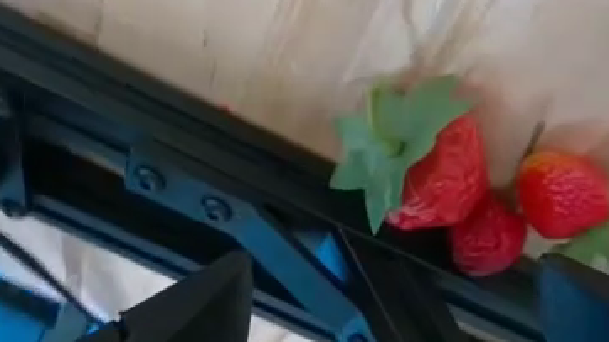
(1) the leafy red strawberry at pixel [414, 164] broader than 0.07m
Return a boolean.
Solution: False
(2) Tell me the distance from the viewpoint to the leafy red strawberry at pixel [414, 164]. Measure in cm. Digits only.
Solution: 13.1
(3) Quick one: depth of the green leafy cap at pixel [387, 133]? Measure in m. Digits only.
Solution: 0.135
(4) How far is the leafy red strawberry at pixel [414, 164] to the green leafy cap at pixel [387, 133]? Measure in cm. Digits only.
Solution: 1.1
